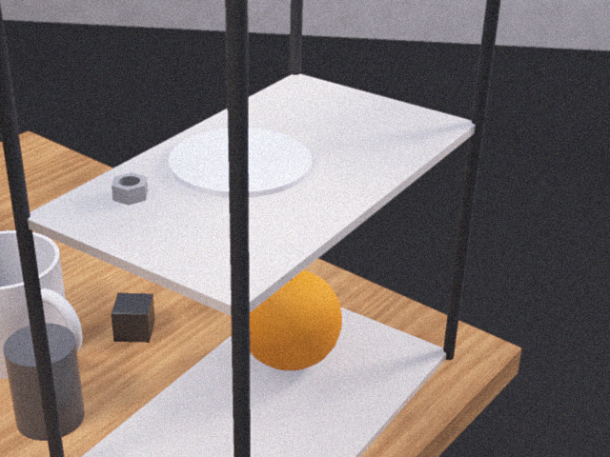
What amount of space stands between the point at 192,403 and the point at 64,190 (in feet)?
1.219

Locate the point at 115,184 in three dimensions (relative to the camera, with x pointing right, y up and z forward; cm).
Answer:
(-10.9, 2.6, 55.2)

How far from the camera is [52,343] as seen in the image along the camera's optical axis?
2.176ft

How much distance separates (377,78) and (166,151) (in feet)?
9.794

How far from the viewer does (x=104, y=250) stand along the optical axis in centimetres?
50.9

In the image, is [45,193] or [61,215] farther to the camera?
[45,193]

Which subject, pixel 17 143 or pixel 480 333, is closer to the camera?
pixel 17 143

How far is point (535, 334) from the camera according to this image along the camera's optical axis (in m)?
2.200

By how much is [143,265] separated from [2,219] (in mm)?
489

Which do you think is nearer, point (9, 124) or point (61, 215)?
point (9, 124)

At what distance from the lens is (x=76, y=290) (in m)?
0.835

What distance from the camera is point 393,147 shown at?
2.056ft

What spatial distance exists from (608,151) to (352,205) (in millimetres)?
2667

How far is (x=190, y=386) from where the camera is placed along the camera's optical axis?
72.0cm

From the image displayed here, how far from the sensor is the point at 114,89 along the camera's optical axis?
3379 millimetres

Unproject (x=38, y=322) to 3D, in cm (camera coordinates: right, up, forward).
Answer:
(-15.9, -5.6, 57.0)

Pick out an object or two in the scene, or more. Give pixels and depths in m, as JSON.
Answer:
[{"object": "coaster", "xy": [267, 163], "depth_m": 0.593}, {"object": "nut", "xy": [130, 188], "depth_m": 0.547}]

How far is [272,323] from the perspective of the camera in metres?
0.696
